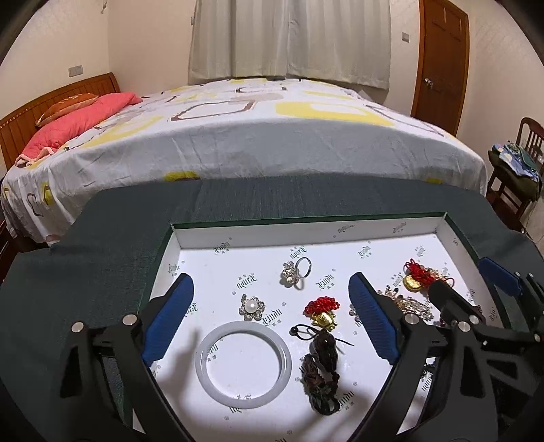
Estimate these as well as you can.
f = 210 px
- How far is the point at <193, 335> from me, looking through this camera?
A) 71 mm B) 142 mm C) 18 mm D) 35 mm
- B
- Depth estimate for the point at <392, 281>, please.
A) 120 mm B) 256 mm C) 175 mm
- C
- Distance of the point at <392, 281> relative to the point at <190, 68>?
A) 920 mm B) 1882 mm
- B
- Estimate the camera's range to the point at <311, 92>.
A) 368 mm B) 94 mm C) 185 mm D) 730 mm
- D
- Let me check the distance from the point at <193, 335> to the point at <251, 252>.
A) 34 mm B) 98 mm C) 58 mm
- B
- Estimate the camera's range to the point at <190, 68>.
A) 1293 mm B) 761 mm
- A
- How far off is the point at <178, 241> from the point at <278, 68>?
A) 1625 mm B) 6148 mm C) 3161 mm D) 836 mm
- A
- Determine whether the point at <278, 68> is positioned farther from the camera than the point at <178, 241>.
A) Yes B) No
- A
